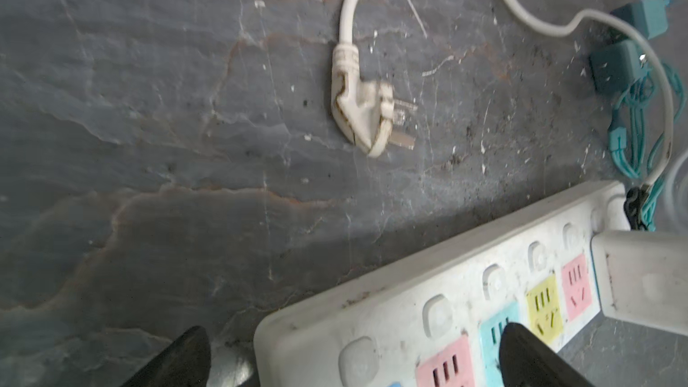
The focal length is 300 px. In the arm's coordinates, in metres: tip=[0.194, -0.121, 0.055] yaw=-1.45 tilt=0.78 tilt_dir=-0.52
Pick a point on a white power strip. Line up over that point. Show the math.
White power strip: at (378, 372)
Going straight down, the gripper lands at: (330, 330)
Offset right in the picture ≈ 0.021 m
Offset up in the picture ≈ -0.019 m
Picture right, in the arm's axes = (cos(yaw), sin(yaw)) = (cos(-1.45), sin(-1.45)) = (0.121, -0.993)
Picture up, in the arm's axes = (-sin(yaw), cos(yaw)) = (0.993, 0.121)
Move = offset right * picture right + offset up * picture up = 0.021 * (0.121, -0.993) + (-0.019) * (0.993, 0.121) = (-0.016, -0.023) m
Goal = tip + move = (0.194, -0.121) + (-0.016, -0.023) = (0.178, -0.144) m
Distance to move = sqrt((-0.016)^2 + (-0.023)^2) = 0.028 m
Lined up before the move (within 0.02 m)? 0.028 >= 0.02, so no
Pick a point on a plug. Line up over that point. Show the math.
Plug: at (364, 104)
Going straight down, the gripper lands at: (330, 330)
Offset right in the picture ≈ 0.018 m
Offset up in the picture ≈ 0.083 m
Picture right, in the arm's axes = (cos(yaw), sin(yaw)) = (cos(-1.45), sin(-1.45)) = (0.121, -0.993)
Picture up, in the arm's axes = (-sin(yaw), cos(yaw)) = (0.993, 0.121)
Move = offset right * picture right + offset up * picture up = 0.018 * (0.121, -0.993) + 0.083 * (0.993, 0.121) = (0.085, -0.008) m
Goal = tip + move = (0.194, -0.121) + (0.085, -0.008) = (0.279, -0.129) m
Distance to move = sqrt(0.085^2 + (-0.008)^2) = 0.085 m
Lined up before the move (within 0.02 m)? 0.085 >= 0.02, so no
